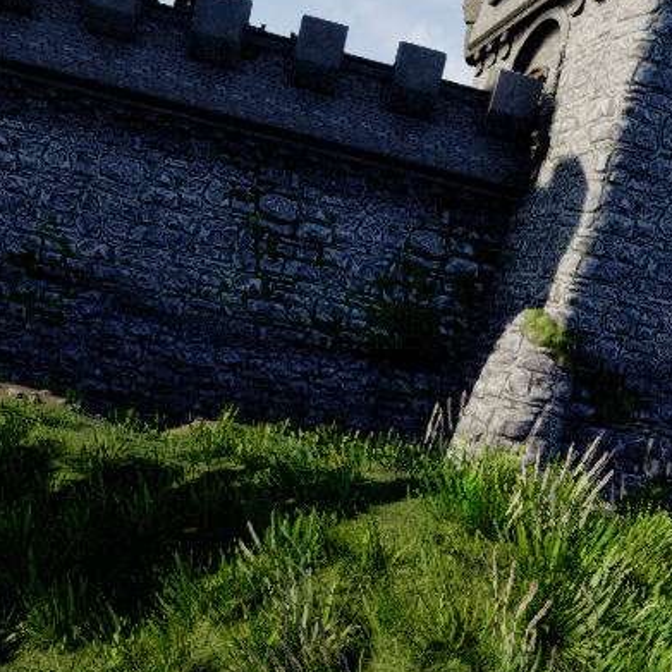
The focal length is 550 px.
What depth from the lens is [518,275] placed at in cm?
1721

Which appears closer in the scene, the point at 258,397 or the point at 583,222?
the point at 583,222

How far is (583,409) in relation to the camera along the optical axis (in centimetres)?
1514

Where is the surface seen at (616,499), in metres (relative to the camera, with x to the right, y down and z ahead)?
(7.64, 4.49, 15.04)

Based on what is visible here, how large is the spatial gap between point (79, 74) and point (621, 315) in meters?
17.0

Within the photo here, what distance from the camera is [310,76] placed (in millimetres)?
16592

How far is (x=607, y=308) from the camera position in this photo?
15277 mm

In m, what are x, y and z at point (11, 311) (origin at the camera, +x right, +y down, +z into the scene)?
(-10.13, -0.72, 16.92)

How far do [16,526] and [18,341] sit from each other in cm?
1170

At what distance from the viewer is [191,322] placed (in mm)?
17946

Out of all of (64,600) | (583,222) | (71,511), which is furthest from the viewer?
(583,222)

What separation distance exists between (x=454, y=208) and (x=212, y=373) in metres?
9.47

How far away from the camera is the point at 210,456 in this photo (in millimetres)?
10324

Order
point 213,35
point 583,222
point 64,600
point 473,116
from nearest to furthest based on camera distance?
point 64,600 → point 583,222 → point 213,35 → point 473,116

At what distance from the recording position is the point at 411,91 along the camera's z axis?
16756 mm

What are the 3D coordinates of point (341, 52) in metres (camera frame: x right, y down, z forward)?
(0.12, -8.21, 16.44)

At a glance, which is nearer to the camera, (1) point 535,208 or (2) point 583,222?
(2) point 583,222

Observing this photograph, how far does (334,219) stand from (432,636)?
14840 mm

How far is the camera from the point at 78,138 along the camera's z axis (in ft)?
56.1

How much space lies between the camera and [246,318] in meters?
18.1

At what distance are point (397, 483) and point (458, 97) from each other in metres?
13.6

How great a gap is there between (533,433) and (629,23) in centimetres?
1089
